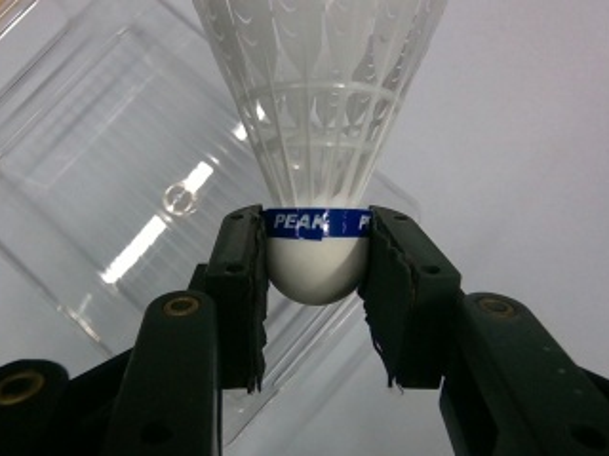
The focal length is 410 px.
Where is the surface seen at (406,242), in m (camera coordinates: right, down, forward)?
(0.021, 0.003, 0.088)

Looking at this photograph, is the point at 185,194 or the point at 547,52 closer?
the point at 185,194

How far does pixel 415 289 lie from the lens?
7.6cm

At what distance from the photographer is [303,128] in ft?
0.280

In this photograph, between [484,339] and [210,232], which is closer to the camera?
[484,339]

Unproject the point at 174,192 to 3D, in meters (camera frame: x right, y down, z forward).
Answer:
(-0.092, -0.025, 0.284)

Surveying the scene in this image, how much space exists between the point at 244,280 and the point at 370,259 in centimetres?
3.6

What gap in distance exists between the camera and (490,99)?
30.0 cm

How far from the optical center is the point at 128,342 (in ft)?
0.881

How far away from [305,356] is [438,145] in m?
0.171

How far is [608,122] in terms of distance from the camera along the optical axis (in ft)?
0.985

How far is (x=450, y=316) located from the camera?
0.254ft

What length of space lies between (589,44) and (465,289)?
0.656 ft

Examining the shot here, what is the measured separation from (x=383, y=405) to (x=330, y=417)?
35 mm

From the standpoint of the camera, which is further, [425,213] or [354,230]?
[425,213]

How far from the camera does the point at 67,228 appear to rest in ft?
0.912

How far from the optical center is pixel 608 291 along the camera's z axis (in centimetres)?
28.4

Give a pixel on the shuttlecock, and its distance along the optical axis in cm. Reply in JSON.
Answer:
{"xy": [316, 143], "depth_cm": 8.7}
